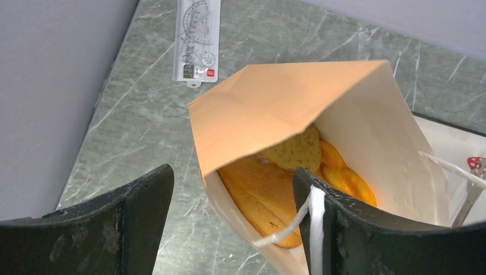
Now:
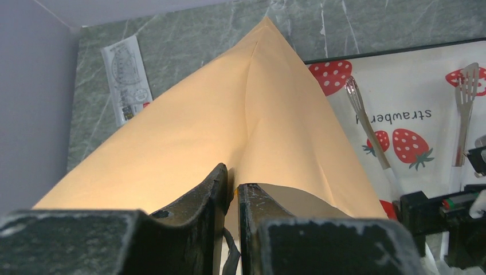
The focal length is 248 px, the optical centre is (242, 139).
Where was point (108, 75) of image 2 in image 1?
[177, 22]
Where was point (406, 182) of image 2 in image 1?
hidden
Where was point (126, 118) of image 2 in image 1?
[184, 76]
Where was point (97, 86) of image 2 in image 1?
[161, 28]
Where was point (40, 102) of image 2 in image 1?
[99, 20]
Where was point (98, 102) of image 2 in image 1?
[158, 46]
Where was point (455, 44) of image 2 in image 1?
[485, 136]
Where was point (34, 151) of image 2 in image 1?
[78, 71]
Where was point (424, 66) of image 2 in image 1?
[456, 143]
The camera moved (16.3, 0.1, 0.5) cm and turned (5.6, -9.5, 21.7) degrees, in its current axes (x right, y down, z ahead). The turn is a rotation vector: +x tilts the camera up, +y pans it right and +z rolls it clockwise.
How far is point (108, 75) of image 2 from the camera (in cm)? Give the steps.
Same point in image 1: (177, 22)
Lens distortion: small
Corrected for the turn = (177, 22) rotated by (-5.6, 9.5, -21.7) degrees = (189, 76)
Shift in x = 189 - 108 = 81 px
Pixels from centre = 189 - 242 = -53 px
Depth = (focal length × move right - pixels from centre × move ahead) / shift = (248 × 16.3 - (-53) × 0.5) / 81 = (4042.4 - (-26.5)) / 81 = 4068.9 / 81 = 50.2 cm
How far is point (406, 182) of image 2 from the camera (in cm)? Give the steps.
Same point in image 1: hidden, so can't triangulate
Depth by eye ≈ 36.1 cm
